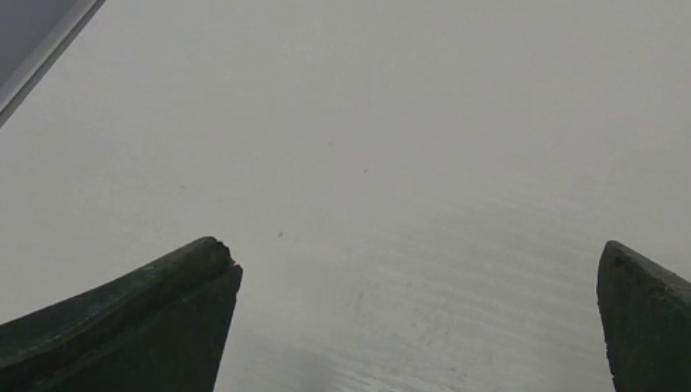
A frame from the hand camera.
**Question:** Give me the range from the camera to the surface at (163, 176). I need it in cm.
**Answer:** Roughly 25.4 cm.

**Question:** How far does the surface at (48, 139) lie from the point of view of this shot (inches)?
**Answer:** 10.8 in from the camera.

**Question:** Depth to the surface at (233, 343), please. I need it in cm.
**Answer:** That's 21.2 cm.

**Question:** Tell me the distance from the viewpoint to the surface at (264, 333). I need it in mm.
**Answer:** Roughly 212 mm.

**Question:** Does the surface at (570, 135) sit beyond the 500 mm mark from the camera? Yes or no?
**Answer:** No

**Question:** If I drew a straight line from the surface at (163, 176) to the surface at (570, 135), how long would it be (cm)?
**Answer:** The distance is about 16.1 cm.

